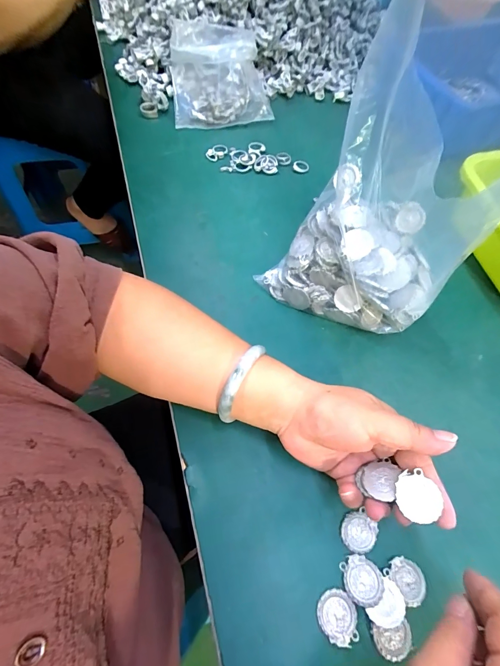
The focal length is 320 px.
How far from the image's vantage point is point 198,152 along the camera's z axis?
17.75 inches

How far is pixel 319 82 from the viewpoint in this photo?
1.777 feet

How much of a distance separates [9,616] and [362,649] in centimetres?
22.1

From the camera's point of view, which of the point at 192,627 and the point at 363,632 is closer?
the point at 363,632

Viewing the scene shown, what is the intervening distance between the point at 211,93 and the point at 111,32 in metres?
0.256

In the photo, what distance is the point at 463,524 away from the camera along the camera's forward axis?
0.265 meters

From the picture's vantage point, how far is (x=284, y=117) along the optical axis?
49.9cm

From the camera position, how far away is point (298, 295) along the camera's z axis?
1.084 feet

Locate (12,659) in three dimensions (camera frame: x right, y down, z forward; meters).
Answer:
(-0.109, 0.149, 0.152)

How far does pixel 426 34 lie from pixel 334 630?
0.758m

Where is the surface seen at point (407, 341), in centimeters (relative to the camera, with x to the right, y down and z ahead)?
(16.7, 0.8, 34.1)

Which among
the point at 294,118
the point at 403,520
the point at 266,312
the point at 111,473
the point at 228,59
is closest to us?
the point at 403,520

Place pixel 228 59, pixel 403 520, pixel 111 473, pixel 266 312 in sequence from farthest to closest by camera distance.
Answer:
pixel 228 59
pixel 266 312
pixel 111 473
pixel 403 520

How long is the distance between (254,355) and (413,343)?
0.192 m

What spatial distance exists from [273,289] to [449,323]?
0.658 ft

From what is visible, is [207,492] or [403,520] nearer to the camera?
[403,520]

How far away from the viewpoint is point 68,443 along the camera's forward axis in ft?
0.727

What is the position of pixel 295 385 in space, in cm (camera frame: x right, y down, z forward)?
(3.3, 3.9, 23.9)

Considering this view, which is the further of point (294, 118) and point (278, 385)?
point (294, 118)

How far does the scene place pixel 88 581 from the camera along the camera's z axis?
19.3 centimetres

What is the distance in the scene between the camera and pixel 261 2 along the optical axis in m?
0.507

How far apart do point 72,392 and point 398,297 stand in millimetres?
290

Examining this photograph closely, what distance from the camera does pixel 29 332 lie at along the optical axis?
0.221 metres
